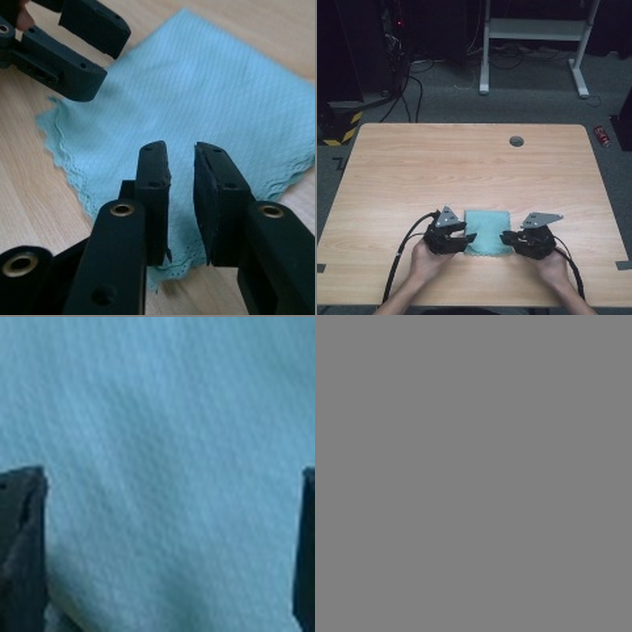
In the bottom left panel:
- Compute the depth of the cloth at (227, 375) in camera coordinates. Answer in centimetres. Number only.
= 15.6
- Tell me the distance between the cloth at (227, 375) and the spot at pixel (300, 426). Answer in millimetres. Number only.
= 20
